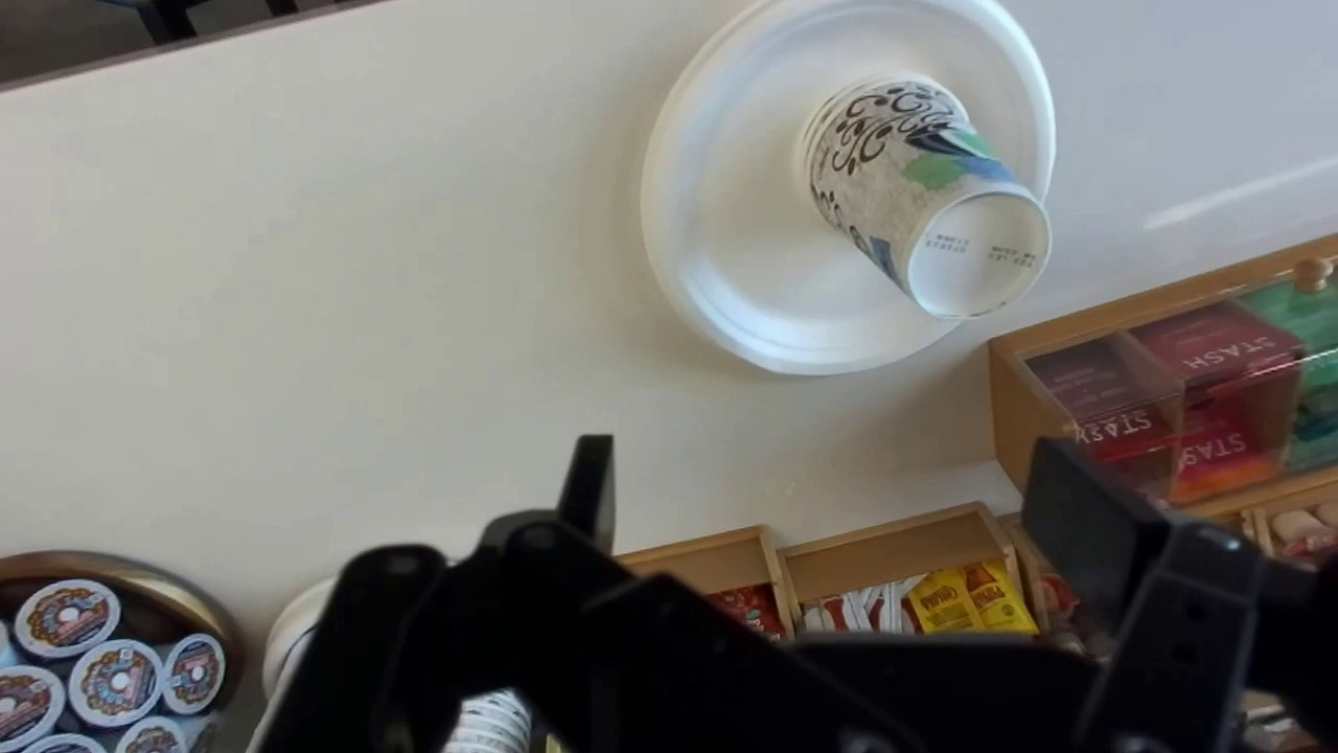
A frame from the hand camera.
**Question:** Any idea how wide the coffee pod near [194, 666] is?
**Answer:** 3.8 cm.

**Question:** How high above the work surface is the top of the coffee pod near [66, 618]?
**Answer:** 8.3 cm.

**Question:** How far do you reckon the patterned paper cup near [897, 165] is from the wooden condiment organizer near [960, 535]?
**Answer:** 33.1 cm.

